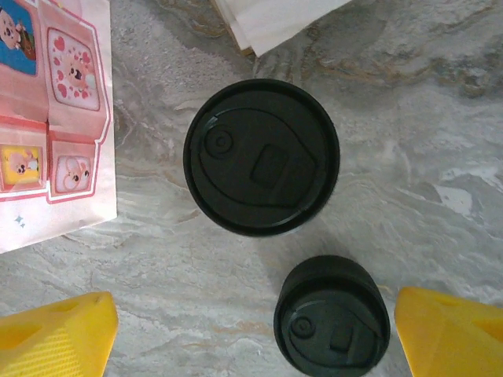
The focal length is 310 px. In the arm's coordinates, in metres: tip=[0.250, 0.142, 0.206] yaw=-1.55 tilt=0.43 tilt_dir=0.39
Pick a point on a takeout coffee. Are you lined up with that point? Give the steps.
Takeout coffee: at (260, 156)
Where the gripper would land: (289, 218)
Gap right in the picture ~ -0.008 m
Gap up in the picture ~ 0.049 m
Picture right, in the arm's axes = (cos(yaw), sin(yaw)) = (cos(-1.55), sin(-1.55)) = (0.021, -1.000)
Picture up, in the arm's axes = (-sin(yaw), cos(yaw)) = (1.000, 0.021)
Move = gap right * picture right + gap up * picture up = -0.008 * (0.021, -1.000) + 0.049 * (1.000, 0.021) = (0.049, 0.009) m
Target = tip + move = (0.250, 0.142) + (0.049, 0.009) = (0.299, 0.151) m
Length of the move = sqrt(0.049**2 + 0.009**2) = 0.050 m
Lined up (within 0.02 m)? 0.050 >= 0.02, so no
